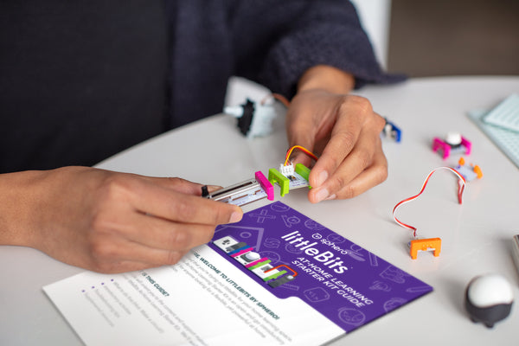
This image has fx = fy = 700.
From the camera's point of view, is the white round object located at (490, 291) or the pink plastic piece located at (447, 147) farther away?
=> pink plastic piece
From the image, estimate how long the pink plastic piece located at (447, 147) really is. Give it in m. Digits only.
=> 0.042
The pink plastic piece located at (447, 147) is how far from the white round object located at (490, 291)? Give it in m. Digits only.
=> 0.258
